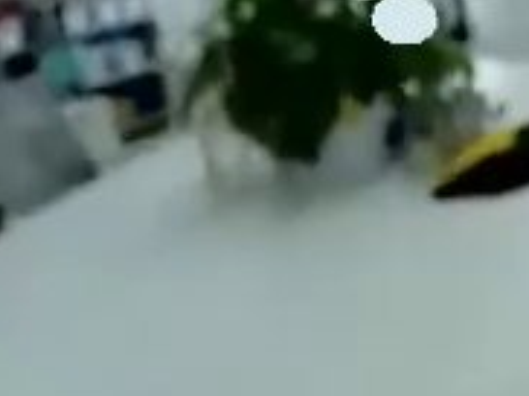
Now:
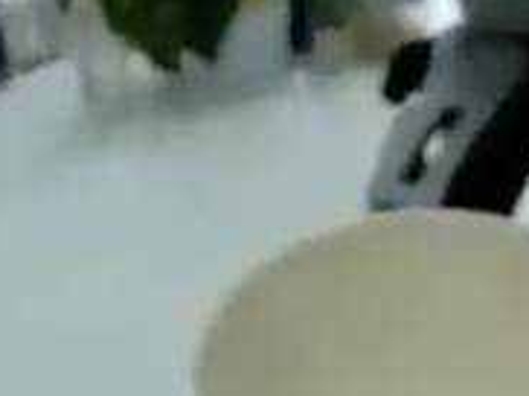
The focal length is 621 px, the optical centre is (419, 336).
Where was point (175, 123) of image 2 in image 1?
[282, 210]
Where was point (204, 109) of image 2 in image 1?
[308, 199]
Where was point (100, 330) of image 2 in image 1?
[174, 378]
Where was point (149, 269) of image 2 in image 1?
[220, 338]
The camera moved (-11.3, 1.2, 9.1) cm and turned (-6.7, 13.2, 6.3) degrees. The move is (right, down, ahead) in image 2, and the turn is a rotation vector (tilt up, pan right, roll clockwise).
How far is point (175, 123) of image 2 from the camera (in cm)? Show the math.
In image 1: (282, 210)
Lens distortion: too large to triangulate
Depth by eye ≈ 59.0 cm
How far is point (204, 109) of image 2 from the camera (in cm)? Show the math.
In image 1: (308, 199)
Lens distortion: too large to triangulate
Depth by eye ≈ 61.5 cm
